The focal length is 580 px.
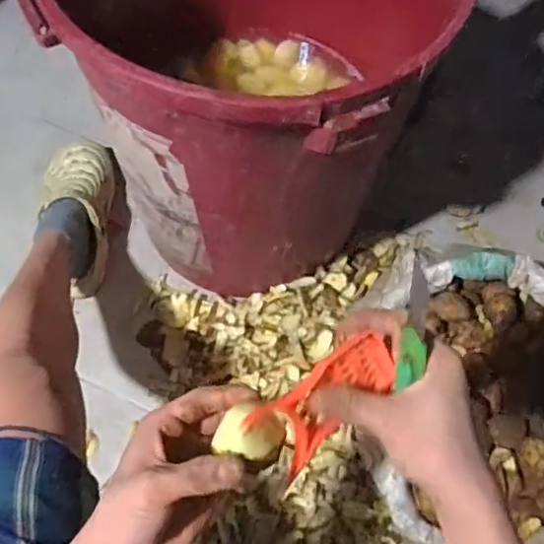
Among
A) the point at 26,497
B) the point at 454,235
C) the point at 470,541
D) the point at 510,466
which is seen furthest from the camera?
the point at 454,235

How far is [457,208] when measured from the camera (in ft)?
3.575

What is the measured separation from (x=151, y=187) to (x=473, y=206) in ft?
2.128

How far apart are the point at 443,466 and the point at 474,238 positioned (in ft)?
2.470

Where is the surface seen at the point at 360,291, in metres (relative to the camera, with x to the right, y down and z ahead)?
(0.145, 0.032, 0.950)

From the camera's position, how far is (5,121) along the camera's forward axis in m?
1.108

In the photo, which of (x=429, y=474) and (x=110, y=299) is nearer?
(x=429, y=474)

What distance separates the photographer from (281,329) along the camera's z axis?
0.905m

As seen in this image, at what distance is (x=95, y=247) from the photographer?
0.941 metres

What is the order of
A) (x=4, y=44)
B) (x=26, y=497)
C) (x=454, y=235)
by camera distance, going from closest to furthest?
(x=26, y=497)
(x=454, y=235)
(x=4, y=44)

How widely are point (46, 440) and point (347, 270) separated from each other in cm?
56.6

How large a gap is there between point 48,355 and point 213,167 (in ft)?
0.900

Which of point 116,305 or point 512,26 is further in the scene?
point 512,26

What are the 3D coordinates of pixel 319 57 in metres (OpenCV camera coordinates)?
(0.077, -0.344, 0.927)

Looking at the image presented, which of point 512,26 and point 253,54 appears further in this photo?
point 512,26

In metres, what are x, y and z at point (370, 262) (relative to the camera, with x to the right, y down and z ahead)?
(0.169, -0.016, 0.994)

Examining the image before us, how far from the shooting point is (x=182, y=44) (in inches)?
36.44

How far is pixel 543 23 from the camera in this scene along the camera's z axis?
49.63 inches

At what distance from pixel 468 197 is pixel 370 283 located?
0.944 ft

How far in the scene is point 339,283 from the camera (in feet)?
3.078

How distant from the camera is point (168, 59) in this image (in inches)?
36.79

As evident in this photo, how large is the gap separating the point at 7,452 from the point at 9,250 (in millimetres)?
576

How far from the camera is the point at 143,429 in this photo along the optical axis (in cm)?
39.4
